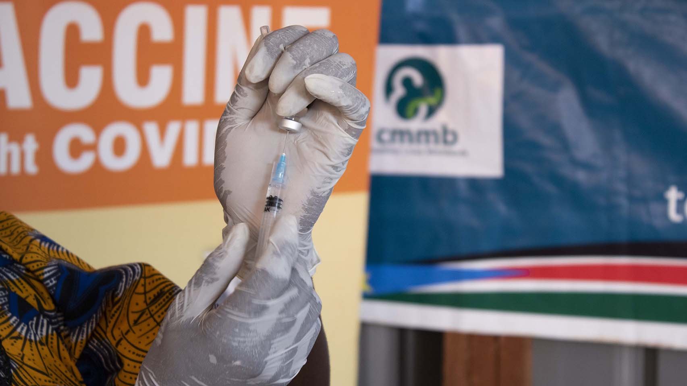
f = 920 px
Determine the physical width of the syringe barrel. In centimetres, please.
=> 0.8 cm
